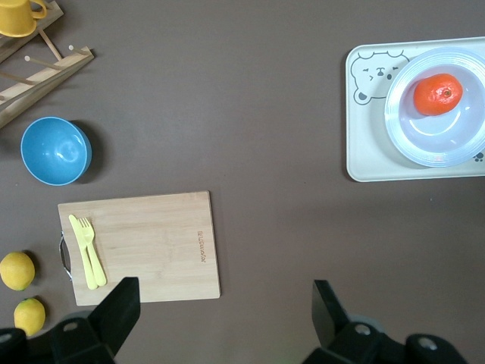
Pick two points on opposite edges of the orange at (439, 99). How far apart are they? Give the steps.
Actual size ≈ 7.1 cm
Edges: (430, 76), (444, 112)
Size in the image = √((444 − 430)² + (112 − 76)²) = 39 px
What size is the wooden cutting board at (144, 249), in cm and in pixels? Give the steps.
Actual size ≈ 32.2 cm
Edges: (70, 256), (213, 244)
Size in the image = √((213 − 70)² + (256 − 244)²) = 144 px
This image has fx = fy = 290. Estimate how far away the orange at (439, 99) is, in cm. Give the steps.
Depth = focal length × actual size / size in the image = 290 × 7.1 / 39 = 52.8 cm
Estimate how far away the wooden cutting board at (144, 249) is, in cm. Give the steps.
Depth = focal length × actual size / size in the image = 290 × 32.2 / 144 = 64.8 cm
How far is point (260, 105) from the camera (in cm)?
59.5
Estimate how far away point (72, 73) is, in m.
0.60
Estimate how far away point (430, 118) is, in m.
0.58
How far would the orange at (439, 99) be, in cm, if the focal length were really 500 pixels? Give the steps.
Depth = focal length × actual size / size in the image = 500 × 7.1 / 39 = 91.0 cm
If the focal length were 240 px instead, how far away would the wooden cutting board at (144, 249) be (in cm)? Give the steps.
Depth = focal length × actual size / size in the image = 240 × 32.2 / 144 = 53.7 cm
